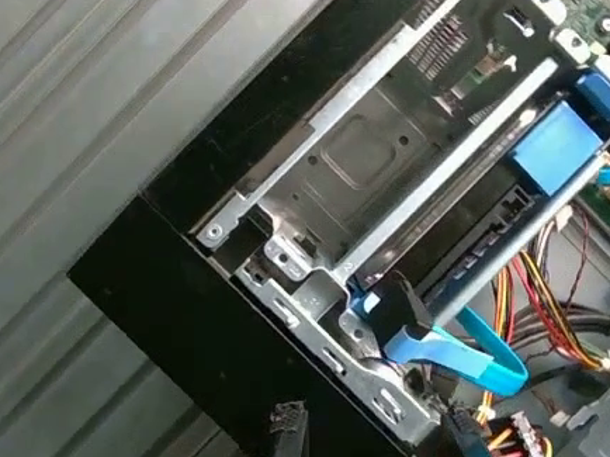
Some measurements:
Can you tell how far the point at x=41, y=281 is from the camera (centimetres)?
Close to 36 centimeters.
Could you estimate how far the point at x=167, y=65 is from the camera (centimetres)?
Maybe 35 centimeters.
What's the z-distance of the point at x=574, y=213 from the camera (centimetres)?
34 centimeters or so.
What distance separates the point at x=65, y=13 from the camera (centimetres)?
35 centimeters.
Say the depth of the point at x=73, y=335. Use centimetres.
The depth is 36 centimeters.
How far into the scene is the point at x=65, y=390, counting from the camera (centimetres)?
Roughly 36 centimeters from the viewpoint.
